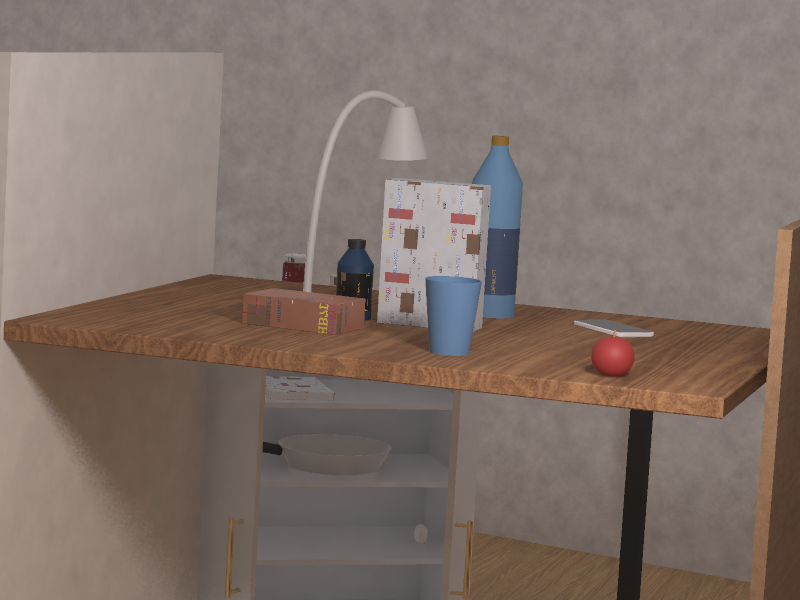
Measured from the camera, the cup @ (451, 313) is 12 feet away.
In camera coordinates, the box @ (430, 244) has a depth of 13 feet.
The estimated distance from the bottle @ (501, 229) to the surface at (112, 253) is 2 feet.
